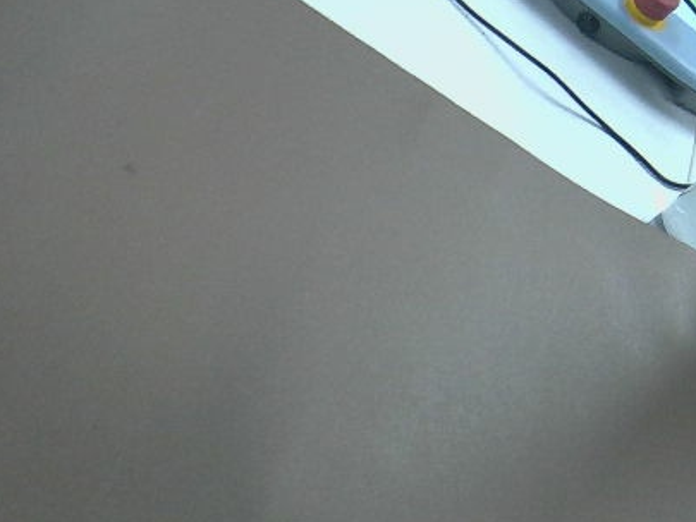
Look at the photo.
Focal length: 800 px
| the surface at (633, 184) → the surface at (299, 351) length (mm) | 363 |
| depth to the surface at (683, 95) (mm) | 596 |
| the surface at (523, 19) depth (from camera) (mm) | 579 |
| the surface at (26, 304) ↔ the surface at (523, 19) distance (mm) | 453 |
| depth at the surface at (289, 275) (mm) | 265 |
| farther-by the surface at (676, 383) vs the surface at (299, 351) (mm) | 64 |
